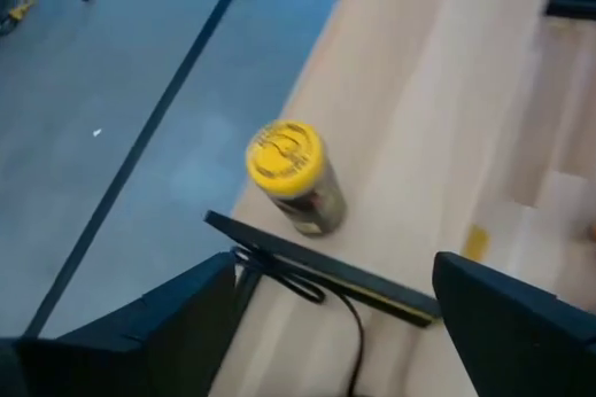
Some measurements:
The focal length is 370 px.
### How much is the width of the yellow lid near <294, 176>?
4.8cm

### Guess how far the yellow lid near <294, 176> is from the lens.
21.9cm

